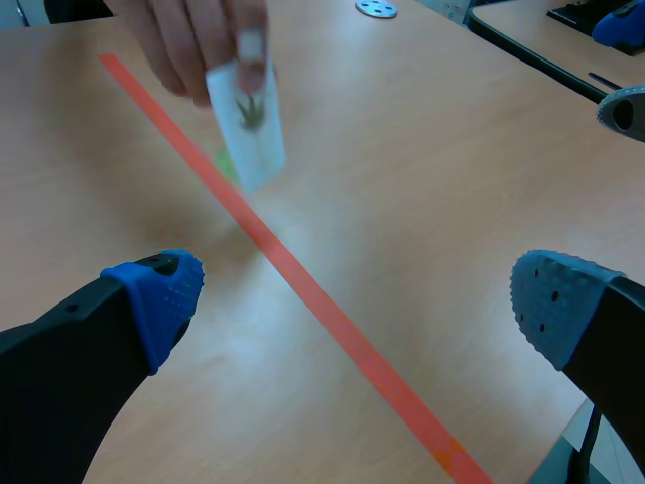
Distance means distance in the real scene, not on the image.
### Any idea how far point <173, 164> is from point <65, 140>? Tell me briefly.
approx 0.102 m

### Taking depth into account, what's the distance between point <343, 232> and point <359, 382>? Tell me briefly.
Best guess: 0.131 m.

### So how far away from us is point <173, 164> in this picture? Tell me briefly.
Around 0.364 m.

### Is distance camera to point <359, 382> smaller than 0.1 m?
no

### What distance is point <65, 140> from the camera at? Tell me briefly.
I'd say 0.360 m.

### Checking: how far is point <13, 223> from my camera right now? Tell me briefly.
I'd say 0.302 m.

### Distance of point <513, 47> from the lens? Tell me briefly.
Maybe 0.698 m.

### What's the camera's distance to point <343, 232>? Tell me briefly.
0.348 m or so.

